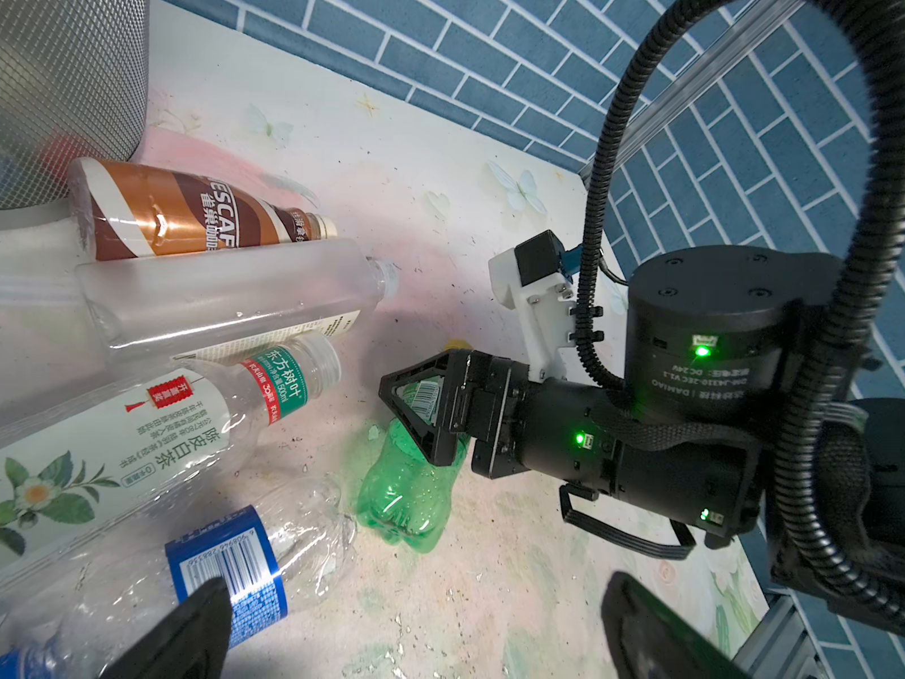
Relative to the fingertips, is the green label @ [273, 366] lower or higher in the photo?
higher
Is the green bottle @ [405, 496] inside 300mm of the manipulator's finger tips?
yes
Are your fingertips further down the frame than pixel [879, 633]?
no
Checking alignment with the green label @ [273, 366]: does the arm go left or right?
left
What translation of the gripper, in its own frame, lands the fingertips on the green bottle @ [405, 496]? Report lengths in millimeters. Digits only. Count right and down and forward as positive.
[-5, 101, 136]
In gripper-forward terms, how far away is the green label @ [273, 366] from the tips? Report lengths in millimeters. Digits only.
144
